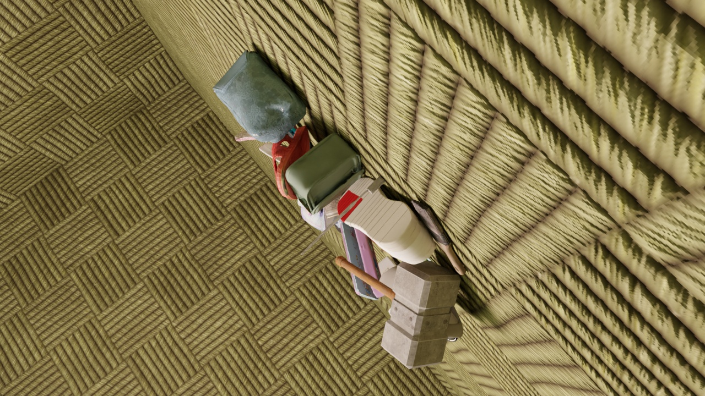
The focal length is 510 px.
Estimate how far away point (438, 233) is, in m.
0.750
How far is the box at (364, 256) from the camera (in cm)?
120.2
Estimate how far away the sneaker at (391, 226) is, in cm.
85.8
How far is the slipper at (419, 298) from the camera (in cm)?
101.7
